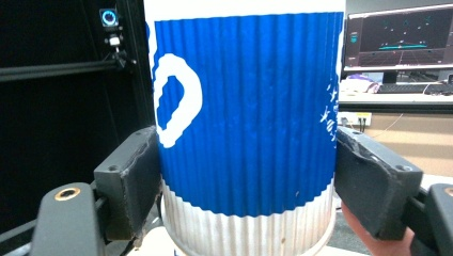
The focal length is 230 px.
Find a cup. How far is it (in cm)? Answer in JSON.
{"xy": [246, 65], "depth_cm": 5.6}
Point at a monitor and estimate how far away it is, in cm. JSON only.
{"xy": [399, 40], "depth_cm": 136.9}
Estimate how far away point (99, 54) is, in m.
1.108
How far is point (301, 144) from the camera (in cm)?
6.4
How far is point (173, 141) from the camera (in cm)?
7.0
